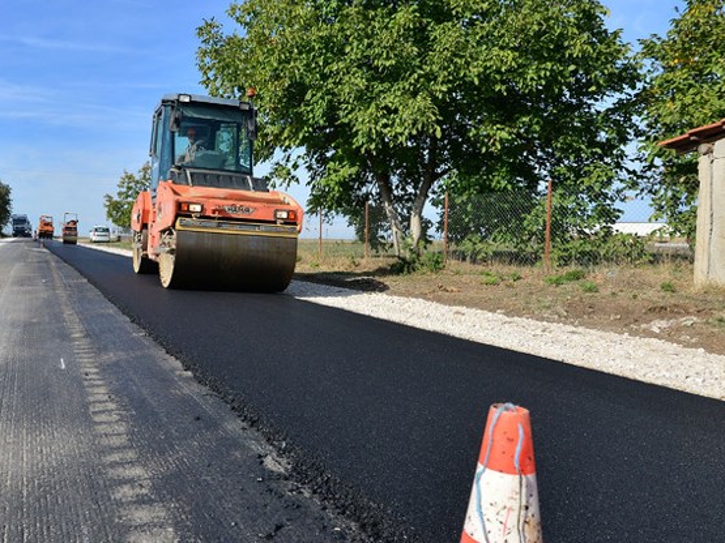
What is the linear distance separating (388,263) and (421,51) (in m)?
5.75

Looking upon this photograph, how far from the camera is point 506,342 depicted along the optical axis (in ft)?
24.2

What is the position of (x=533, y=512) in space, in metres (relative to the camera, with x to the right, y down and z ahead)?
(0.51, 0.71, 1.89)

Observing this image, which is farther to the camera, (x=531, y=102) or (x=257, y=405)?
(x=531, y=102)

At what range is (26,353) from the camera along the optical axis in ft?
18.5

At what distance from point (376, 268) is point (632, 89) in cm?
842

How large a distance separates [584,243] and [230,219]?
8.52 meters

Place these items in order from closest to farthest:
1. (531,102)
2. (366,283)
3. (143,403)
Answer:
1. (143,403)
2. (366,283)
3. (531,102)

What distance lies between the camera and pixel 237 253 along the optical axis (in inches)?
414

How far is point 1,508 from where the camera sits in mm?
2582

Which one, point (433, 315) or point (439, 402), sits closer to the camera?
point (439, 402)

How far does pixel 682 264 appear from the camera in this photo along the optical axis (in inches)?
530

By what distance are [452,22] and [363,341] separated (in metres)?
11.7

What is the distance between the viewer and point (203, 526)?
2.48 metres

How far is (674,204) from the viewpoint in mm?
14301

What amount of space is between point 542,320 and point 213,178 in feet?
20.3

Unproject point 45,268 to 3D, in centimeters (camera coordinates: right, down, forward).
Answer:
(-856, -9, 1671)

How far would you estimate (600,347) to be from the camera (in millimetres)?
7218

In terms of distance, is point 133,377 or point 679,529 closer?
point 679,529

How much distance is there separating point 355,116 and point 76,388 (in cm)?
1226

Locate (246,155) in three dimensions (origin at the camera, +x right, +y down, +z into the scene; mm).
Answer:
(-2227, -2212, 12001)

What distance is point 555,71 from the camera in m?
15.9

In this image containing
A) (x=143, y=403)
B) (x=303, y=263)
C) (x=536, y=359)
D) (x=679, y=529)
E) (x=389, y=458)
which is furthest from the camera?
(x=303, y=263)
